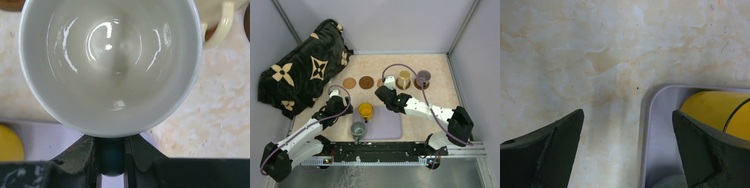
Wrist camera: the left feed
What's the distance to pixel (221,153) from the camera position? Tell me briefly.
The z-distance from the camera to pixel (221,153) is 302 millimetres.
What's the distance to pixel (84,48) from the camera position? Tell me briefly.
The camera is separated from pixel (84,48) by 128 millimetres.
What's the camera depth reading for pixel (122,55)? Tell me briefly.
From where the picture was taken, pixel (122,55) is about 133 millimetres away.
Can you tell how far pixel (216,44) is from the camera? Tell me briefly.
The z-distance from the camera to pixel (216,44) is 238 millimetres.
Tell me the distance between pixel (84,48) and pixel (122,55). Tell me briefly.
Measured point to point, pixel (84,48) and pixel (122,55) are 25 millimetres apart.
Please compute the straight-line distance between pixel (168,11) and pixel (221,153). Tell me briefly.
Straight-line distance, pixel (168,11) to pixel (221,153): 263 millimetres.
